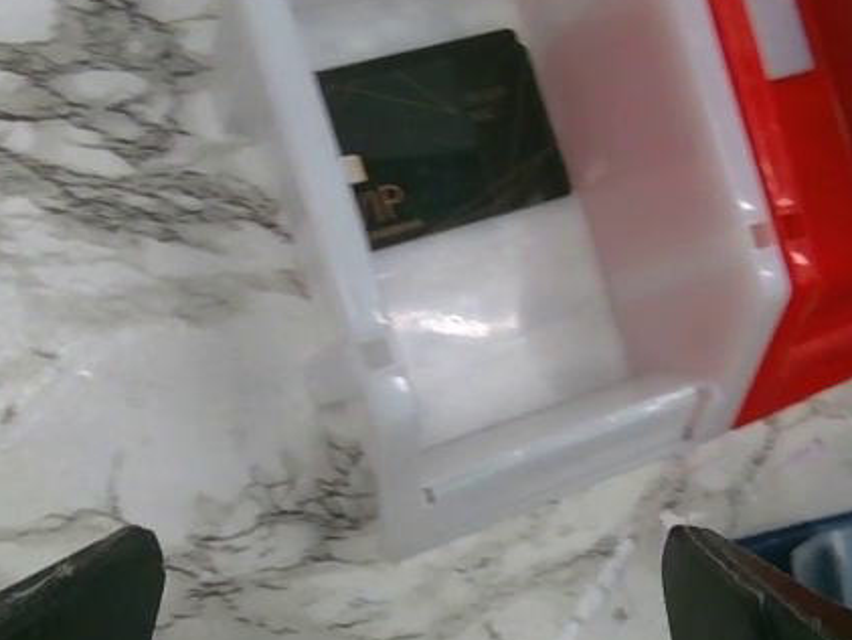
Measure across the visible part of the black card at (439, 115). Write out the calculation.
Physical size ≈ 5.9 cm
Opposite edges: (420, 48), (470, 223)
Size in pixels = sqrt((470 - 420)^2 + (223 - 48)^2) = 182 px
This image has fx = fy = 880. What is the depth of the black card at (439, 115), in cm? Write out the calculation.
Distance from the camera = focal length * physical size / size in pixels = 880 * 5.9 / 182 = 28.5 cm
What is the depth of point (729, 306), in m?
0.248
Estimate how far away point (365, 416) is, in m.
0.205
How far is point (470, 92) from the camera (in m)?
0.289
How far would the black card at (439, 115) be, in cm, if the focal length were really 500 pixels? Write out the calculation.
Distance from the camera = focal length * physical size / size in pixels = 500 * 5.9 / 182 = 16.2 cm
